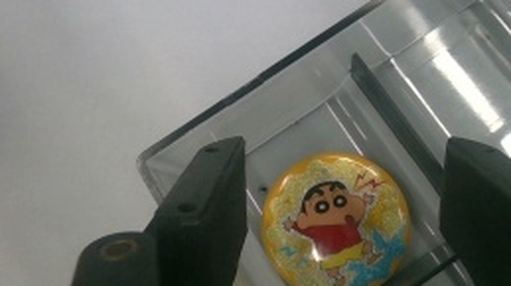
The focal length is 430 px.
> depth of the round yellow glittery badge
0.125 metres
> Width across the round yellow glittery badge, please.
0.043 metres
